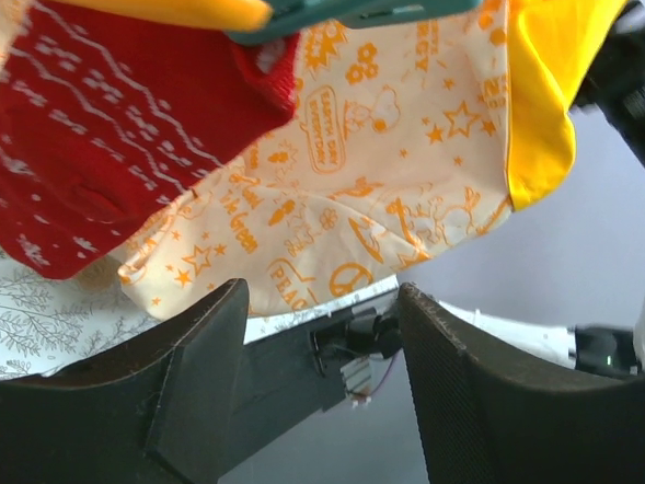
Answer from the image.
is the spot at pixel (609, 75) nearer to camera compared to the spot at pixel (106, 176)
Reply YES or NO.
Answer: NO
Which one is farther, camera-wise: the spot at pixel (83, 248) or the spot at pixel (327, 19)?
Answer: The spot at pixel (83, 248)
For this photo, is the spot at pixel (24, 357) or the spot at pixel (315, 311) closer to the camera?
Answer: The spot at pixel (24, 357)
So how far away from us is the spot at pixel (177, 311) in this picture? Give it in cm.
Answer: Around 32.3 centimeters
